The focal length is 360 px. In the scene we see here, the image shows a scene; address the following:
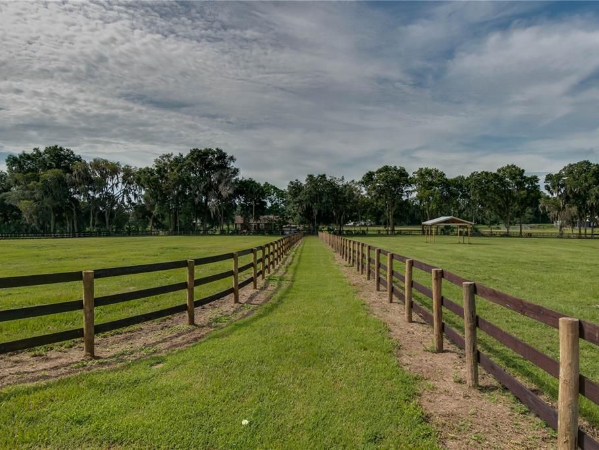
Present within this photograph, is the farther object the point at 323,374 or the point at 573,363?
the point at 323,374

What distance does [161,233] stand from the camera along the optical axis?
74149 millimetres

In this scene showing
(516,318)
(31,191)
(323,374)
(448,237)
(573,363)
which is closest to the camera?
(573,363)

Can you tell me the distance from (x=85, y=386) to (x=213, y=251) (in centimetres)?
2289

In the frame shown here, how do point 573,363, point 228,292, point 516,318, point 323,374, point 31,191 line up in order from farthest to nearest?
point 31,191 → point 228,292 → point 516,318 → point 323,374 → point 573,363

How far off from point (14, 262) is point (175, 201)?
193ft

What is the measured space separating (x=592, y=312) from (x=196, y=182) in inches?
2848

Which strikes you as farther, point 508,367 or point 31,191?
point 31,191

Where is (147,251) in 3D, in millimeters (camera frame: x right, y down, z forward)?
(-10841, 1870, 26152)

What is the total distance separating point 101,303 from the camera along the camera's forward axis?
5547mm

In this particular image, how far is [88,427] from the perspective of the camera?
3.46 m

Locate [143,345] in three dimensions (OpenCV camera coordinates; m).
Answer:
(-2.55, 1.97, 5.97)

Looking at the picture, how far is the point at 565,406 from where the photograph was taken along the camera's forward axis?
108 inches

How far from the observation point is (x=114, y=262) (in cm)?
1789

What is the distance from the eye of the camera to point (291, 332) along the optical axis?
6.47m

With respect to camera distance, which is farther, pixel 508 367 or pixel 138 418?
pixel 508 367

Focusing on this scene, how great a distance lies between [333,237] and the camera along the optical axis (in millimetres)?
30515

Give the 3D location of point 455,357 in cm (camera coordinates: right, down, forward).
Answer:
(235, 199, 534)

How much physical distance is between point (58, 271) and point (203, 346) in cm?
1230

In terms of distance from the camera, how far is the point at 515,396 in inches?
160

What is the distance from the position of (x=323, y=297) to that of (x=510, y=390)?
5.86 metres

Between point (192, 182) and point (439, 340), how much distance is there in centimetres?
7302

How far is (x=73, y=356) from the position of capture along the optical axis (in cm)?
552
